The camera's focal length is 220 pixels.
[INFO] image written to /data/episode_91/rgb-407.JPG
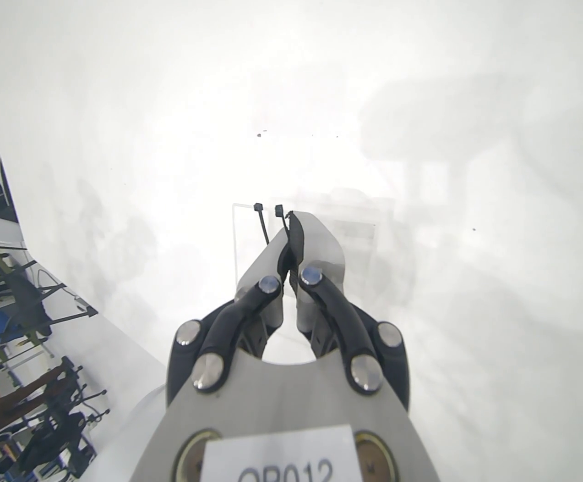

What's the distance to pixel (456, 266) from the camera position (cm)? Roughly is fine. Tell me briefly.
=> The camera is 13 centimeters from pixel (456, 266).
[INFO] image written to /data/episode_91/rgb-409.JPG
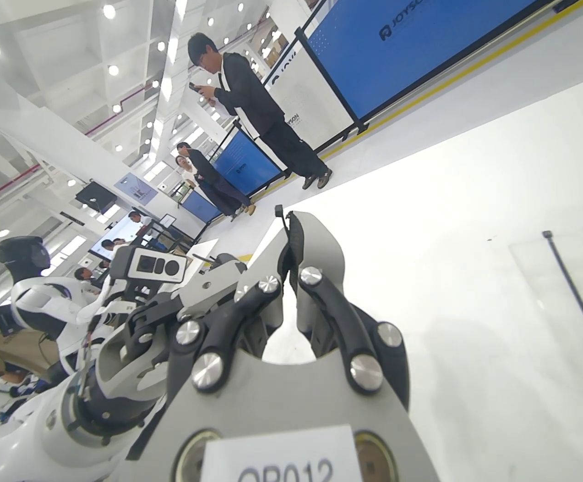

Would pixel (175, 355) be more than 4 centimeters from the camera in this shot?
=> Yes
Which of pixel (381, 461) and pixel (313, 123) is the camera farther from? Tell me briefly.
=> It would be pixel (313, 123).
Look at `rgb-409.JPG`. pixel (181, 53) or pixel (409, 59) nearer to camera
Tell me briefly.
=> Looks like pixel (409, 59).
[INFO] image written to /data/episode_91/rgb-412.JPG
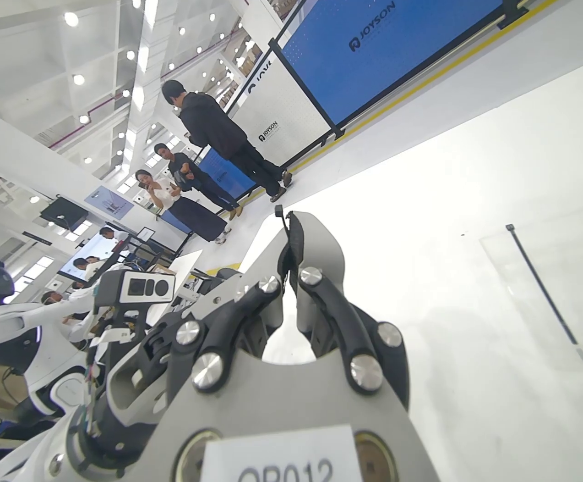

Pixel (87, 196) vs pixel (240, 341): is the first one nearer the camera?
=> No
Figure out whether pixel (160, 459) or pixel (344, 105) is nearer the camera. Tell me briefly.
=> Closer: pixel (160, 459)
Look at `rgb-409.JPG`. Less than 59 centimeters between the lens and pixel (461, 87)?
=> No
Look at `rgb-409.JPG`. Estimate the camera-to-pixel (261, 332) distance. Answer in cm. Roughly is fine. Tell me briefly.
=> 9 centimeters.
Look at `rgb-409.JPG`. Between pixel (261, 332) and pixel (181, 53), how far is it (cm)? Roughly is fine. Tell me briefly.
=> My estimate is 562 centimeters.
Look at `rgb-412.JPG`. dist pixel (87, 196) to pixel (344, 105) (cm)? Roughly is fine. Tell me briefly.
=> 481 centimeters
